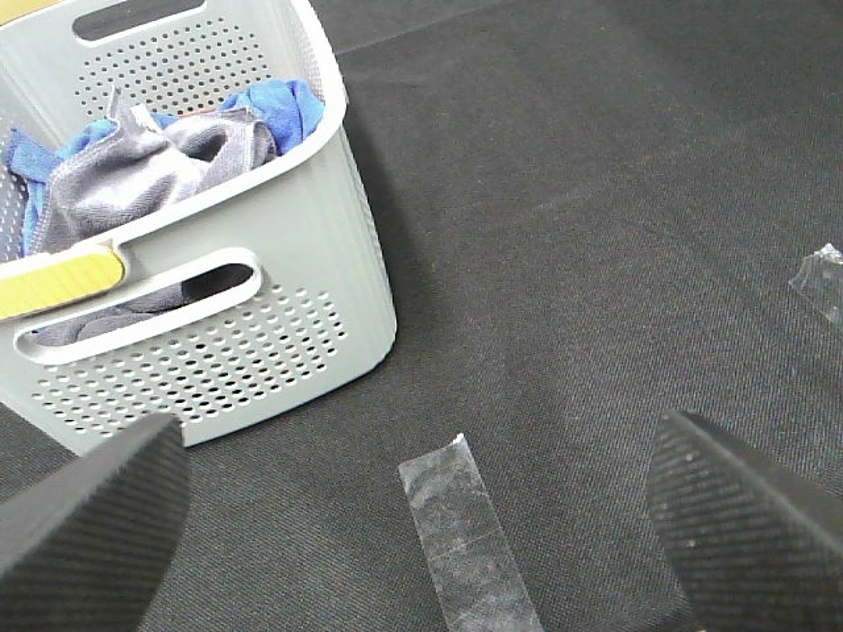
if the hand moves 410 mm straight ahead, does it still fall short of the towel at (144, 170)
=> No
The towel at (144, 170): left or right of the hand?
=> Left
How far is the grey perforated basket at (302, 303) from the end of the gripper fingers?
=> Roughly 24.7 cm
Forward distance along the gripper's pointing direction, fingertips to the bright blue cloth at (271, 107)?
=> Roughly 43.1 cm
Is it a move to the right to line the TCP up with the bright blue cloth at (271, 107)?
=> No
